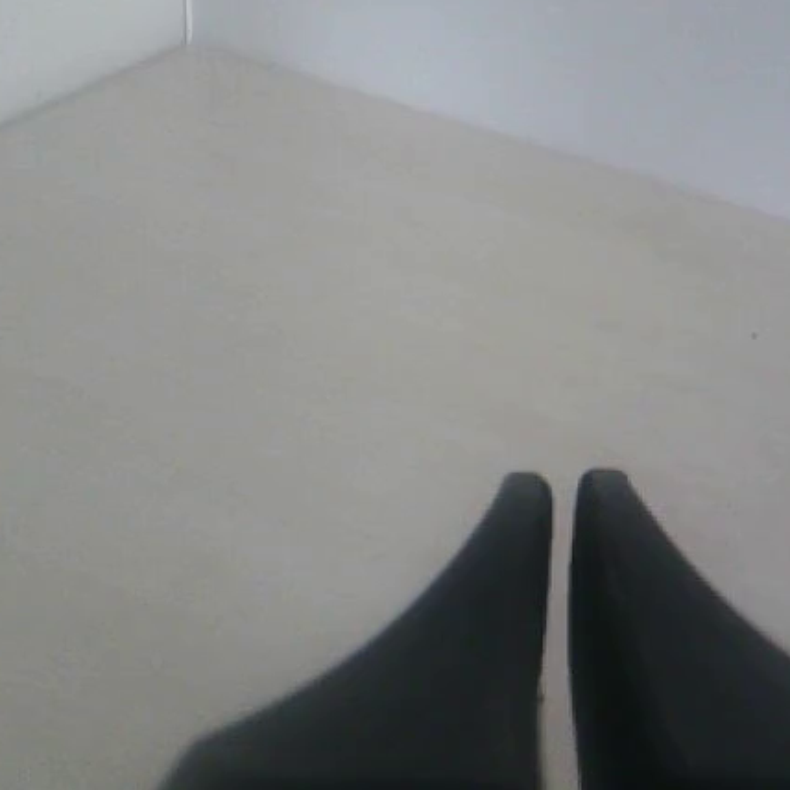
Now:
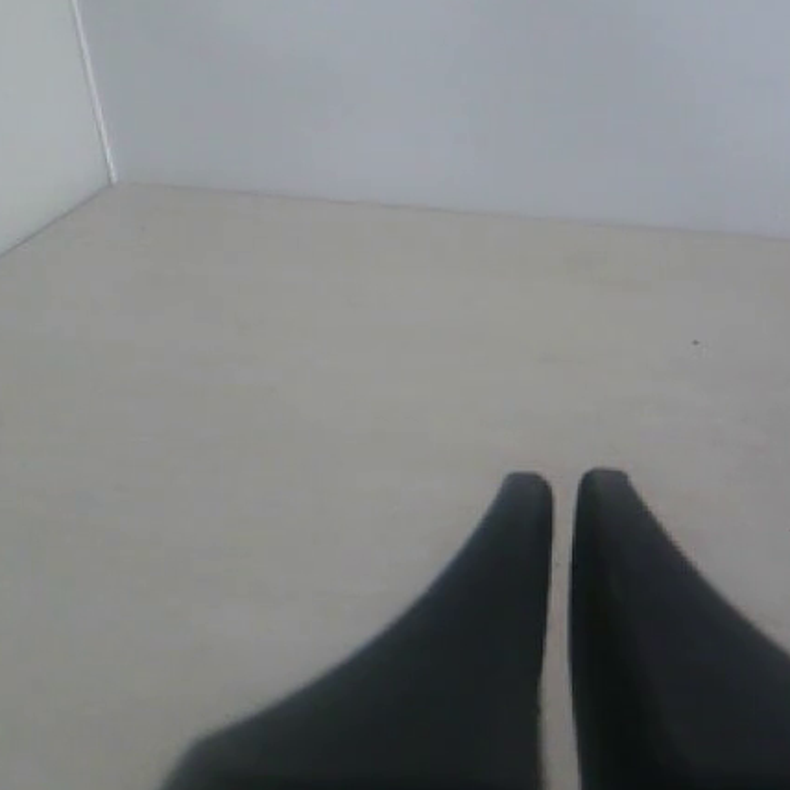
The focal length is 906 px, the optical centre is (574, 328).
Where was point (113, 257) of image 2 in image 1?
[177, 127]
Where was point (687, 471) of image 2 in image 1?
[727, 469]
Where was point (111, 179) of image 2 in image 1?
[186, 39]
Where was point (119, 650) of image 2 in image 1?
[127, 540]
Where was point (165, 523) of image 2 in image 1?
[192, 416]
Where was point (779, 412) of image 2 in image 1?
out of view
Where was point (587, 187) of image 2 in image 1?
[669, 149]
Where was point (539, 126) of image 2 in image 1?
[633, 76]
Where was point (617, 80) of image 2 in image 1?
[724, 44]
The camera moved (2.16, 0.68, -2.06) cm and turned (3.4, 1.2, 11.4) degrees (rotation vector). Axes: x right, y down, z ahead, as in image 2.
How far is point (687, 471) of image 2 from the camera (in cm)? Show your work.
Same point in image 1: (727, 469)
Lens distortion: small
Without the rotation = (727, 469) rotated by (-3.4, -1.2, -11.4) degrees = (739, 492)
Shift in x = 739 - 687 = 52 px
Pixels from centre = 739 - 574 = 165 px
Depth = (focal length * move right - pixels from centre * move ahead) / shift = (906 * 2.16 - 165 * (-2.06)) / 52 = (1956.96 - (-339.9)) / 52 = 2296.86 / 52 = 44.2 cm
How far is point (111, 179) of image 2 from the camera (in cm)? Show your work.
Same point in image 1: (186, 39)
Lens distortion: small
Without the rotation = (186, 39) rotated by (-3.4, -1.2, -11.4) degrees = (125, 178)
Shift in x = 125 - 111 = 14 px
Pixels from centre = 125 - 574 = -449 px
Depth = (focal length * move right - pixels from centre * move ahead) / shift = (906 * 2.16 - (-449) * (-2.06)) / 14 = (1956.96 - 924.94) / 14 = 1032.02 / 14 = 73.7 cm
